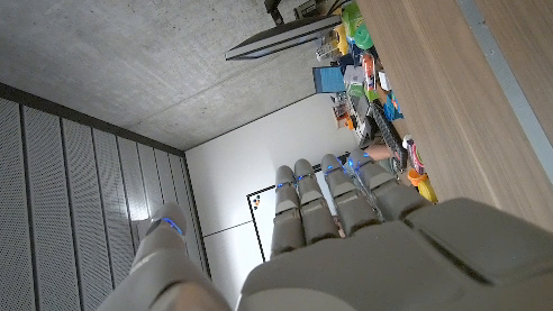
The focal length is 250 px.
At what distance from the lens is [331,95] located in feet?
7.667

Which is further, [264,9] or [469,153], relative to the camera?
[264,9]

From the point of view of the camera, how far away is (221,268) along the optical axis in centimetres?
223.6

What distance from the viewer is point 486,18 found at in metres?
0.229

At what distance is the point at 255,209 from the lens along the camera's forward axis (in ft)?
6.707

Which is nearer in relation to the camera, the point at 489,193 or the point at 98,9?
the point at 489,193

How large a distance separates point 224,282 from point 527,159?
7.756 ft

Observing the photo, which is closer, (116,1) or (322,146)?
(116,1)

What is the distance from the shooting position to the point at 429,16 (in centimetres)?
30.6

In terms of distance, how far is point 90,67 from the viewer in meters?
1.266

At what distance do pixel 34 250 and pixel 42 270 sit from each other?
9.0 cm

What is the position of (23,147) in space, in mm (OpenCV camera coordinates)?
(-1266, -35, 1174)

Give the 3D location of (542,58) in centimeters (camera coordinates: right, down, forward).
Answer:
(18.4, -6.1, 19.1)

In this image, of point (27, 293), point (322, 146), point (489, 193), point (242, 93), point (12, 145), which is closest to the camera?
point (489, 193)

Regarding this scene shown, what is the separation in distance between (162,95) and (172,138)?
0.646 m

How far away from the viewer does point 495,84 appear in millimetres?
241

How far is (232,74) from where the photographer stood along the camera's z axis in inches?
66.69

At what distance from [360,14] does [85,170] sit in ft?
5.334

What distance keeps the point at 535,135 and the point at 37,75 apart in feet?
5.738

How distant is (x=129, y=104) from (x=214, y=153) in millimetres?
959

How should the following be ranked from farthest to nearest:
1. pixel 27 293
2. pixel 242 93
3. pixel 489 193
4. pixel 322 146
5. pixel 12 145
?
pixel 322 146 > pixel 242 93 > pixel 12 145 > pixel 27 293 > pixel 489 193

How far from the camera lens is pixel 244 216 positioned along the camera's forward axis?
2.295 metres

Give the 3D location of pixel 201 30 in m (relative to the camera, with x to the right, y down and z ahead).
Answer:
(-0.386, -0.580, 1.301)
